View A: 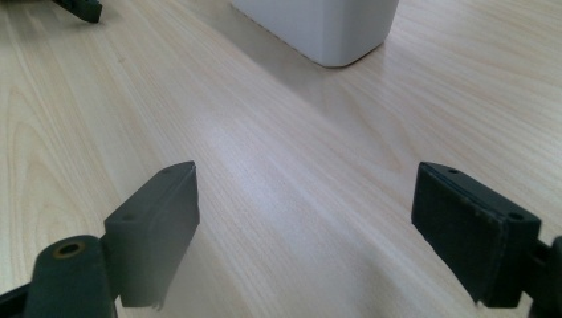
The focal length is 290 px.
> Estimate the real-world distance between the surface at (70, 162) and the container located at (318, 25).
17.6cm
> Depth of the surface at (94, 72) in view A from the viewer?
22.6cm
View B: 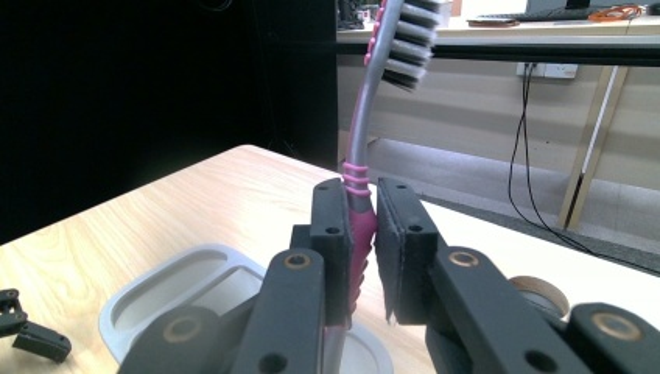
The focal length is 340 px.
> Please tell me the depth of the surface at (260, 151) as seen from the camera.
65.4cm
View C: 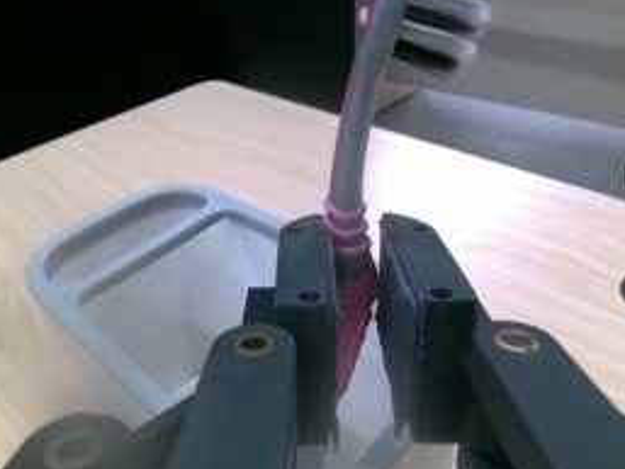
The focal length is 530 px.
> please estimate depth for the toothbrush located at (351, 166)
9.2cm
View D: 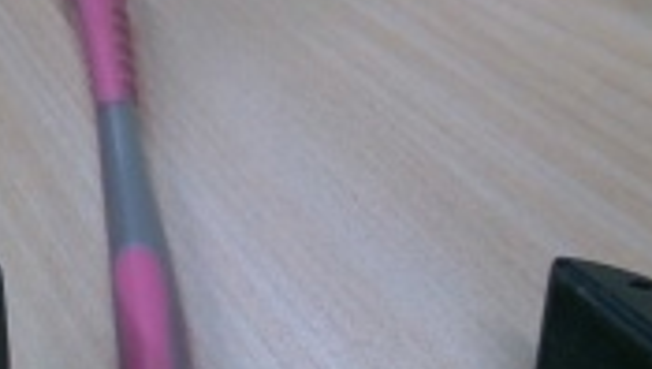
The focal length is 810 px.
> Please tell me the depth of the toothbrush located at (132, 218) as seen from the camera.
12.3cm
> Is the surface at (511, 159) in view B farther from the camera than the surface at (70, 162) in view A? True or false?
true
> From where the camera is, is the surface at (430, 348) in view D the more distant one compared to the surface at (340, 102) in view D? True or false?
false
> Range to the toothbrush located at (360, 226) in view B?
9.6cm
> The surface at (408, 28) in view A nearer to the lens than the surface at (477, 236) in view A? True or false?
false
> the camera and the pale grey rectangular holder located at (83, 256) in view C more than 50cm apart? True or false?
false
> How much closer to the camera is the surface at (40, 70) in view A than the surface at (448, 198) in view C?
16.9cm
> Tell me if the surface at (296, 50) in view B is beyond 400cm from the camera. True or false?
false
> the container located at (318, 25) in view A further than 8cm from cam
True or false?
true
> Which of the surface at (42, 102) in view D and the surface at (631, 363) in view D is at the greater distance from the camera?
the surface at (42, 102) in view D
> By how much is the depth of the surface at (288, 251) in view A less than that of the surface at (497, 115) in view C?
193.9cm
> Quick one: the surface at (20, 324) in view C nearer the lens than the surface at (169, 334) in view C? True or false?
false
